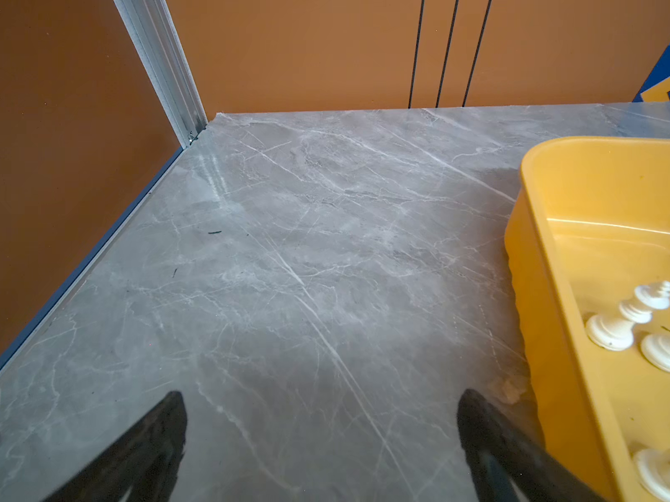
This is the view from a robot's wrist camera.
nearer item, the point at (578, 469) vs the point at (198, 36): The point at (578, 469).
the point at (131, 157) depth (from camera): 13.9 inches.
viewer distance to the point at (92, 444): 6.1 inches.
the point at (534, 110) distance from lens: 14.4 inches.
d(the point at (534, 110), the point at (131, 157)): 20.5 inches.
